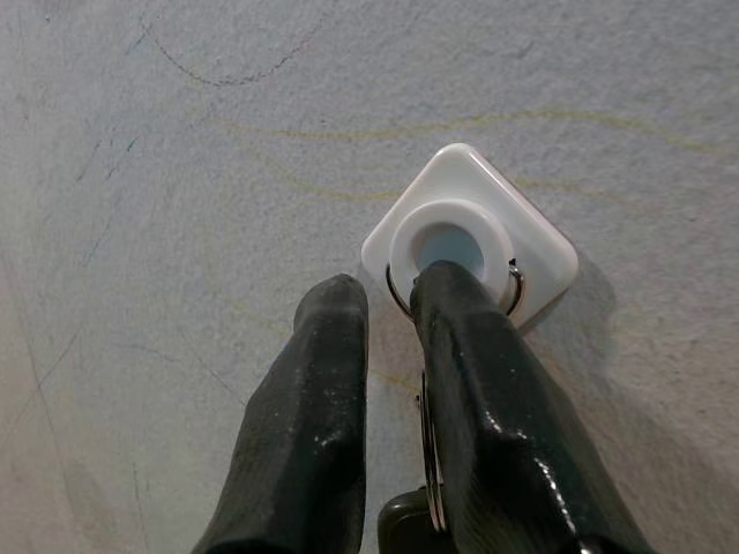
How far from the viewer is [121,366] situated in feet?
0.686

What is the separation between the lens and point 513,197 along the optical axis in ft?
0.319

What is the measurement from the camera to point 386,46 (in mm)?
111

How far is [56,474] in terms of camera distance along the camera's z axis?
0.912 ft

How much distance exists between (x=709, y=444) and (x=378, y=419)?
0.075m

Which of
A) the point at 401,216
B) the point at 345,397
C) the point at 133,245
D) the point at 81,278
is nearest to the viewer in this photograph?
the point at 345,397

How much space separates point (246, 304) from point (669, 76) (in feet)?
0.414

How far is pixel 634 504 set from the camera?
0.318ft

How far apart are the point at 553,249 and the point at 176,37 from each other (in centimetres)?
13.7

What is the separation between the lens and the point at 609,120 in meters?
0.088

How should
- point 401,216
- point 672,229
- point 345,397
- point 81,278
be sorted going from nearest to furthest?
1. point 345,397
2. point 672,229
3. point 401,216
4. point 81,278

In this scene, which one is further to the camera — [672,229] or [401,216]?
[401,216]

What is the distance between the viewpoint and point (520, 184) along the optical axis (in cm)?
9.9

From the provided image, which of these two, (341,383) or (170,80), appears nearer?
(341,383)

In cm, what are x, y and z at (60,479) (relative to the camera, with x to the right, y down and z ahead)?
(-18.3, 12.3, 27.6)

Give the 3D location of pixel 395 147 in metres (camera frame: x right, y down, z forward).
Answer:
(0.006, -0.030, 0.114)

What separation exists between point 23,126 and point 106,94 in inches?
2.98

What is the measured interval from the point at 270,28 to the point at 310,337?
9.7 centimetres

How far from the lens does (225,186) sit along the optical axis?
15.1cm

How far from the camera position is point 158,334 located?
7.38 inches

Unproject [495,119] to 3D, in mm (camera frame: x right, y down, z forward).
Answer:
(27, -32, 100)

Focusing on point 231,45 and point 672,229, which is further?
point 231,45
